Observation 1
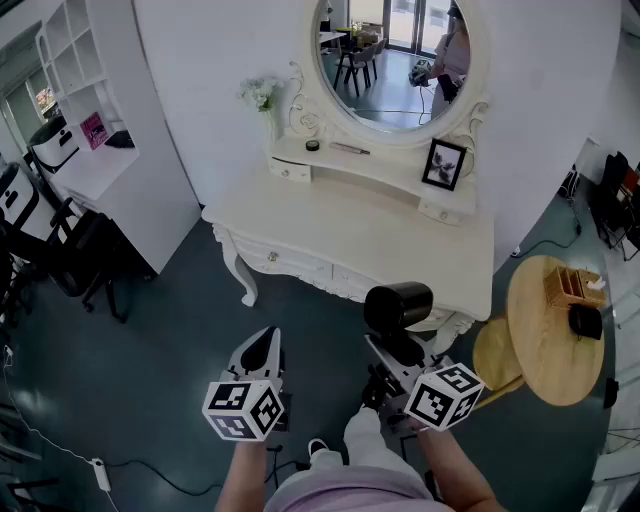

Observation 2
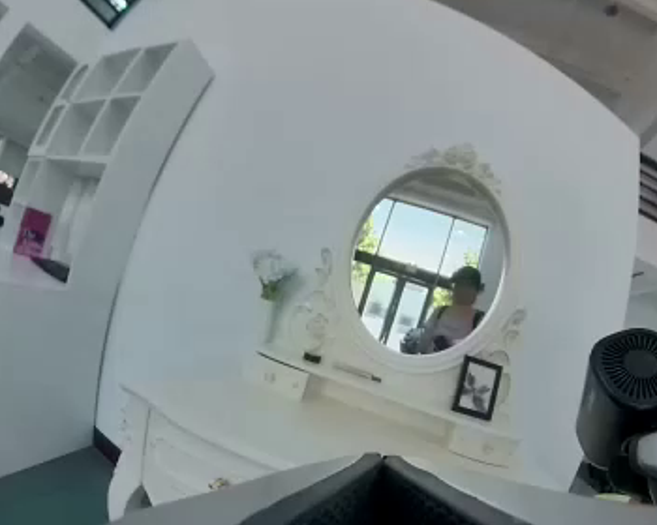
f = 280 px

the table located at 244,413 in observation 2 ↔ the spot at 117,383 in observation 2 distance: 97.4 centimetres
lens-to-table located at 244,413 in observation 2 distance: 49.7 centimetres
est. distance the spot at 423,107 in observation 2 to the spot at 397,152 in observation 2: 21.1 centimetres
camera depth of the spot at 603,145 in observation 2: 72.5 centimetres
